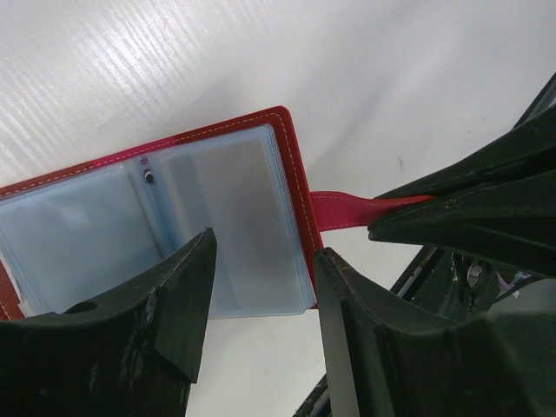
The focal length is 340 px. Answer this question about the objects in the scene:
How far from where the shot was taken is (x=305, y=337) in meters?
0.247

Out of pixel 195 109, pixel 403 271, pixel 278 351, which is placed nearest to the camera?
pixel 195 109

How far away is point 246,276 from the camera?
0.552 ft

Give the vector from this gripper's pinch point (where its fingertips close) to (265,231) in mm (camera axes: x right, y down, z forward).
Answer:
(-1, -10, 10)

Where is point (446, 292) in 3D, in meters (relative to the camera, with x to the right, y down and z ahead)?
(0.173, 0.083, 0.353)

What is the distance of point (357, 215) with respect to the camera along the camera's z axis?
0.150 m

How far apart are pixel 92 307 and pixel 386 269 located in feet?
0.825

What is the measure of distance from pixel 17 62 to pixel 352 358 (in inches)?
6.60

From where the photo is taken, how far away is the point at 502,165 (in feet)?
0.371

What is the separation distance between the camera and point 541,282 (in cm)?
46.5

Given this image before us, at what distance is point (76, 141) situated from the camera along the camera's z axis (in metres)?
0.153

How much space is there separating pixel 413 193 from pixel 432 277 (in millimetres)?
234

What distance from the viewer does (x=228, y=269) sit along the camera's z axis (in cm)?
16.9

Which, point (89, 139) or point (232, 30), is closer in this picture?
point (89, 139)

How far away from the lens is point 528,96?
41.0cm

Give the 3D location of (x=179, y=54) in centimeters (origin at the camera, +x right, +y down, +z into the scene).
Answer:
(-5.2, -8.1, 17.3)

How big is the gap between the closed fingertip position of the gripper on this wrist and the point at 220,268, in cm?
3.3

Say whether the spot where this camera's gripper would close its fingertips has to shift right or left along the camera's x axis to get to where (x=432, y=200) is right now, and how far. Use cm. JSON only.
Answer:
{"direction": "right", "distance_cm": 6.5}

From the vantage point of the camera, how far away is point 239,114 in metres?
0.196

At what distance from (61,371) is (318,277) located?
0.326 feet

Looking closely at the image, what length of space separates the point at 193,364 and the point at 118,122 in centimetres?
11.6

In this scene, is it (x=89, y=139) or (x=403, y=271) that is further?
(x=403, y=271)

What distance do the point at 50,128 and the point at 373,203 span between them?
143 mm

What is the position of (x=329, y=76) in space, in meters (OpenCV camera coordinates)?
(0.034, -0.092, 0.231)

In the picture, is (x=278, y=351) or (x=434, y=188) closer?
(x=434, y=188)

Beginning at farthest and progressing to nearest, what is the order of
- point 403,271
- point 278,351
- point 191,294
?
point 403,271, point 278,351, point 191,294

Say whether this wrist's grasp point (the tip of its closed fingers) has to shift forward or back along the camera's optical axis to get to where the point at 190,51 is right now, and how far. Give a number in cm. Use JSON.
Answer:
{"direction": "forward", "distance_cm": 2.7}
